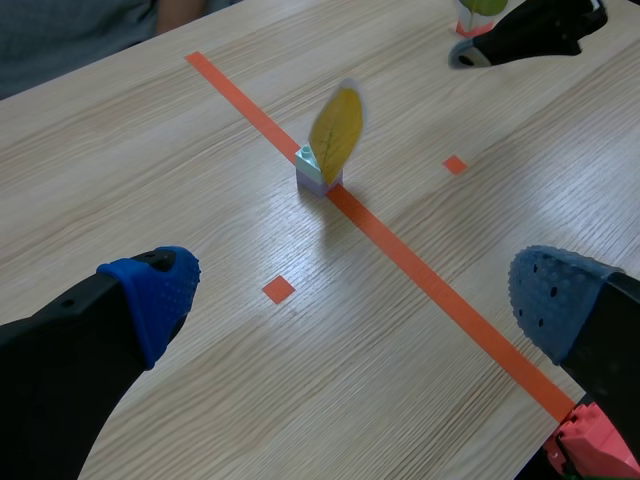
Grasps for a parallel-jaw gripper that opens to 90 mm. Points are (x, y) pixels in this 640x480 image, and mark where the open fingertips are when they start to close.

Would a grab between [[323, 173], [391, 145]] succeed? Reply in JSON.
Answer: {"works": false, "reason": "misses"}

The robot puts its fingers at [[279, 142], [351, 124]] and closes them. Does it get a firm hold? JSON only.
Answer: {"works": false, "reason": "finger_hits_object"}

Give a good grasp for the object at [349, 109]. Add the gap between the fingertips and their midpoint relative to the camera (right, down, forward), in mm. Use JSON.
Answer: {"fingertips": [[298, 137], [379, 121]], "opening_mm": 67, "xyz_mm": [13, -96, 318]}

